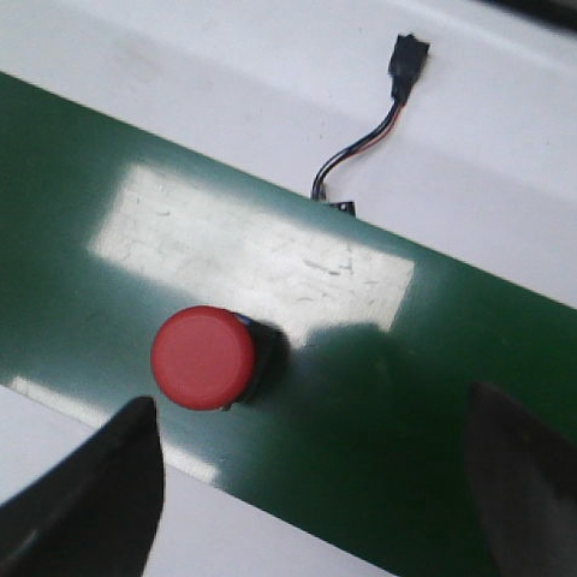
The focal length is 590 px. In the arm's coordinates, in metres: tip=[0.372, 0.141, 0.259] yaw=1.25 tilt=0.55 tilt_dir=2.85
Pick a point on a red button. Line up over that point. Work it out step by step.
Red button: pixel (202, 357)
Spot straight below the gripper: (326, 409)
Error right in the image ~ -0.037 m
Error up in the image ~ 0.019 m
Image right, in the arm's axes = (cos(yaw), sin(yaw)) = (cos(1.25), sin(1.25)) = (0.315, 0.949)
Image up, in the arm's axes = (-sin(yaw), cos(yaw)) = (-0.949, 0.315)
Move = error right * image right + error up * image up = -0.037 * (0.315, 0.949) + 0.019 * (-0.949, 0.315) = (-0.030, -0.029) m
New position = tip + move = (0.372, 0.141) + (-0.030, -0.029) = (0.342, 0.112) m
Length of the move = sqrt((-0.030)**2 + (-0.029)**2) = 0.042 m
Lined up before the move (within 0.02 m)? 0.042 >= 0.02, so no
